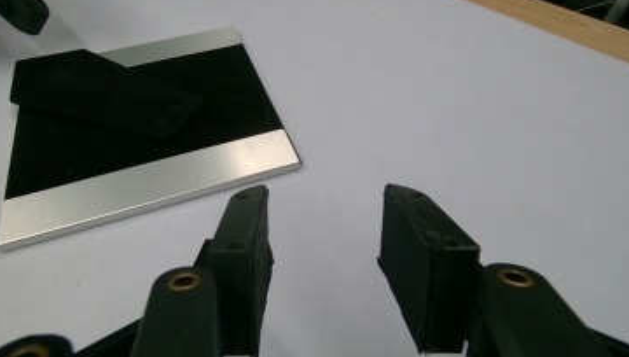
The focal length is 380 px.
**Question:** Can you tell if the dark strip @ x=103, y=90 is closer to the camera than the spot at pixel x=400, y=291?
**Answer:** no

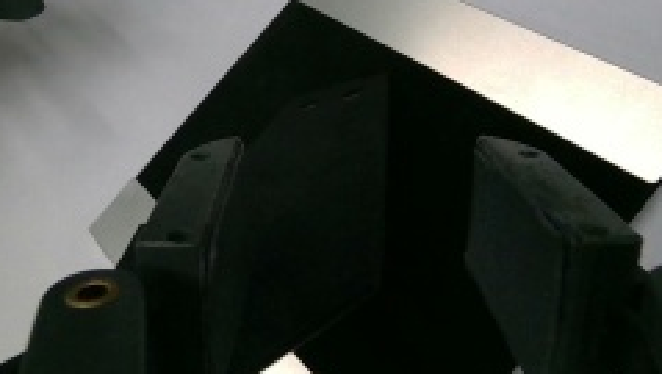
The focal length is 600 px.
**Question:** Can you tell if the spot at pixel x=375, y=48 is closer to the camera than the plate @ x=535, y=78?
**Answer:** no

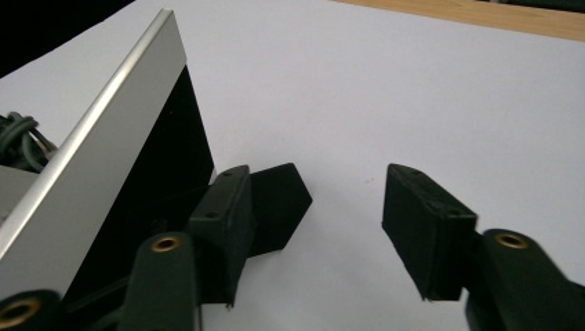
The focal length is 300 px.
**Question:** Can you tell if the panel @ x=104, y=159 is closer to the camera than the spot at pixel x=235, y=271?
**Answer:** no

